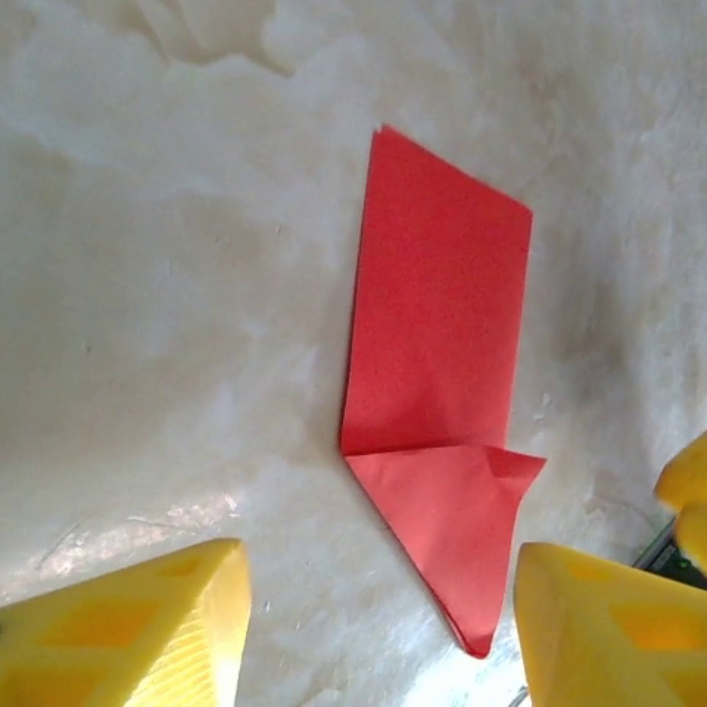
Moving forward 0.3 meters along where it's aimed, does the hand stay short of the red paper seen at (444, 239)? No.
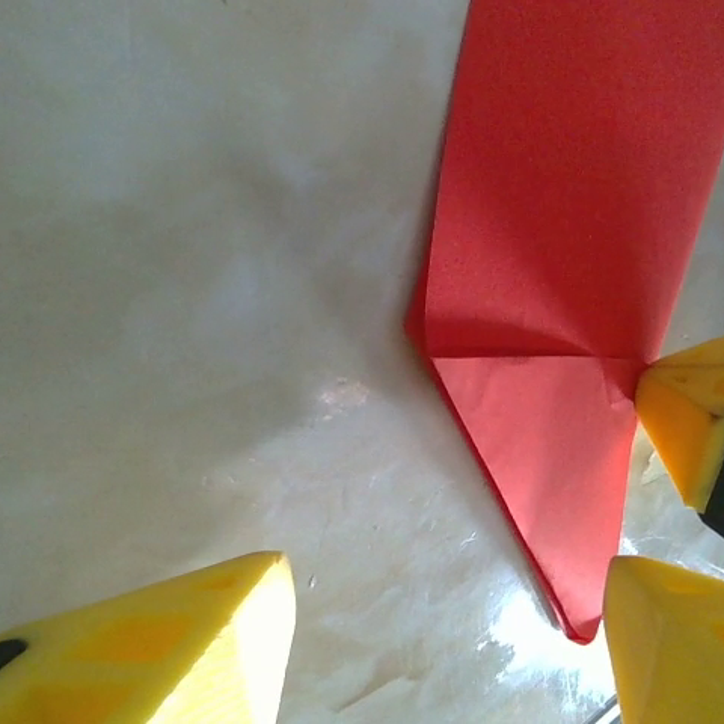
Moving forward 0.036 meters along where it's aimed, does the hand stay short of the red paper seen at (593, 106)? Yes.
